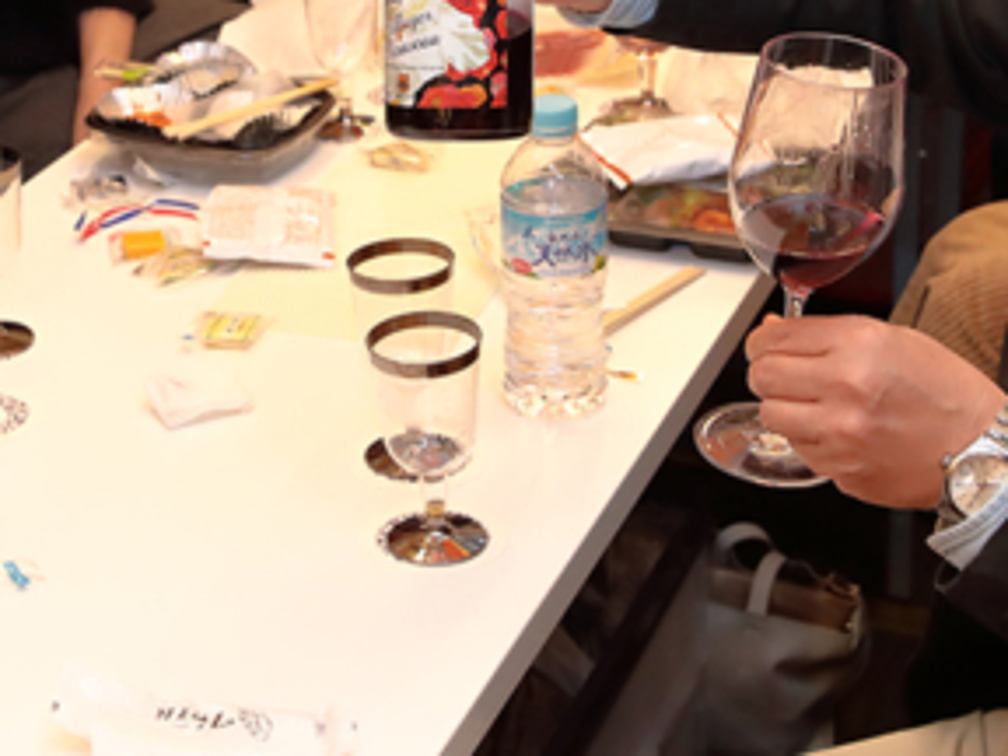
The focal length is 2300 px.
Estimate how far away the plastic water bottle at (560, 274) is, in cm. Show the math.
Edge pixels: (554, 92), (554, 417)
True span ≈ 26.2 cm
Span in pixels = 417 - 92 = 325 px
Depth = focal length · true span / span in pixels = 2300 · 26.2 / 325 = 185.4 cm
